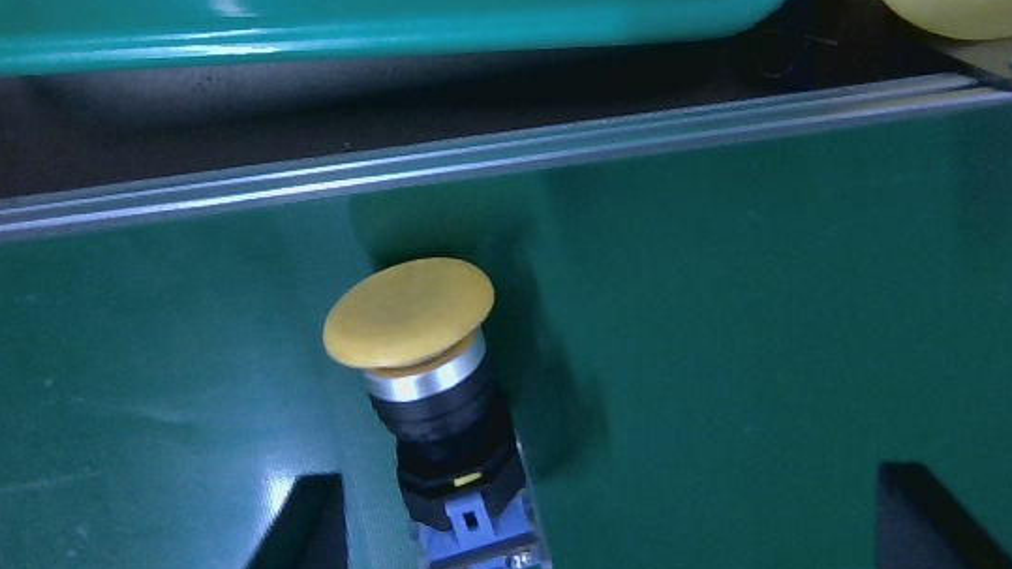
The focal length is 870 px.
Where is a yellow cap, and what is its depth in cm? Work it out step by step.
Position in the image: (410, 312)
Opposite edges: (328, 354), (484, 276)
Span in pixels = √((484 - 328)² + (354 - 276)²) = 174 px
Physical span ≈ 3.9 cm
Distance from the camera = focal length · physical span / span in pixels = 870 · 3.9 / 174 = 19.5 cm
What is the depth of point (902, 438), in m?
0.223
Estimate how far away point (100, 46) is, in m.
0.240
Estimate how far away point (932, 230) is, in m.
0.205
